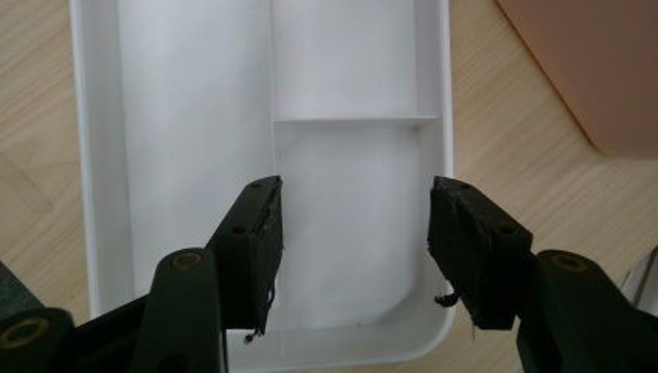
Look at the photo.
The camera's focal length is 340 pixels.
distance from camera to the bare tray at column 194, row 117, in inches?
6.6 inches
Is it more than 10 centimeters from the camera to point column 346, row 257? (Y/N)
Y
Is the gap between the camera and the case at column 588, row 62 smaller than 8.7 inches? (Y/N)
Y
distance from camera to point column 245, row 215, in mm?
83 millimeters
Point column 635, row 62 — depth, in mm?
134 millimeters
